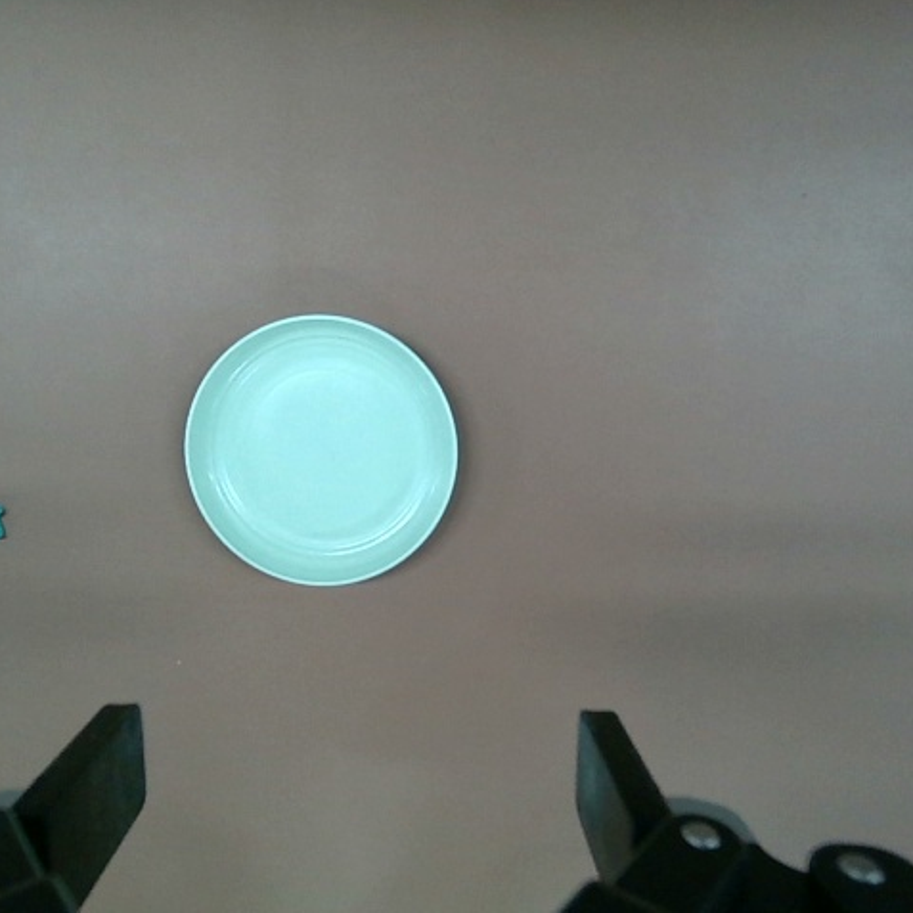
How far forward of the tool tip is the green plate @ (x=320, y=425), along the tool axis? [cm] 39.8 cm
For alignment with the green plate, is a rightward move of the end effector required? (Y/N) N
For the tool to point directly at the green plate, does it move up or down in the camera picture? up
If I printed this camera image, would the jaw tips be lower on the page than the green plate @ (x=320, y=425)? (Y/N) Y
